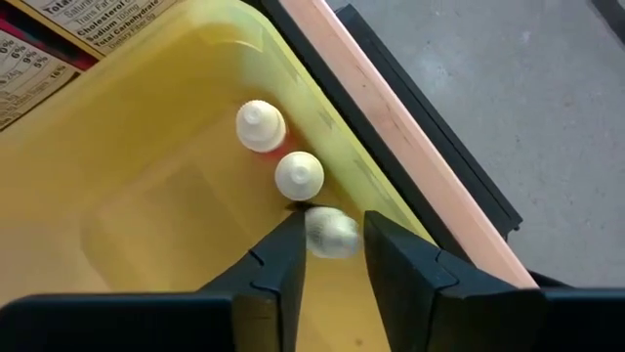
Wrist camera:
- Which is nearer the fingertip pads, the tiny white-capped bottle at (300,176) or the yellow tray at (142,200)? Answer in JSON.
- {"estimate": "tiny white-capped bottle"}
